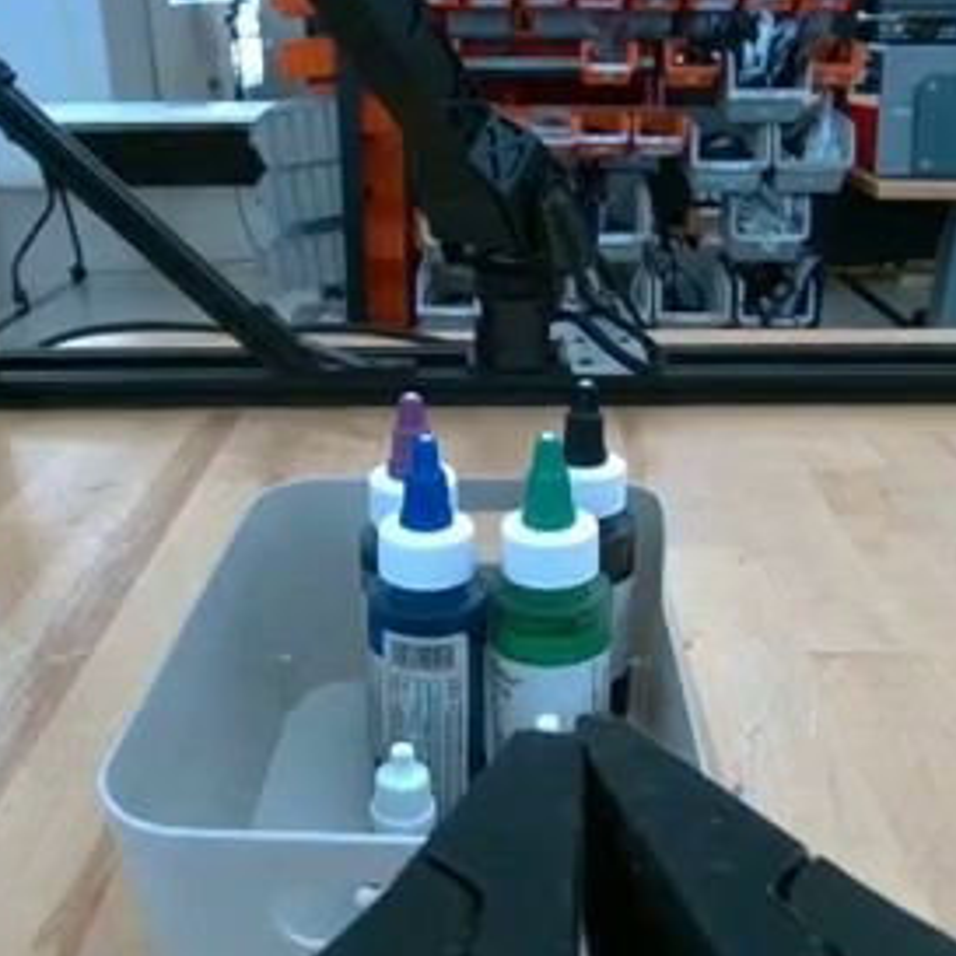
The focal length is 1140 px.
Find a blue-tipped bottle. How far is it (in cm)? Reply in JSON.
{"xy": [425, 590], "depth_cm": 31.5}
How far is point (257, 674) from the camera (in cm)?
37.9
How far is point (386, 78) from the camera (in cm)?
58.9
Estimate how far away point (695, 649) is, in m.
0.446
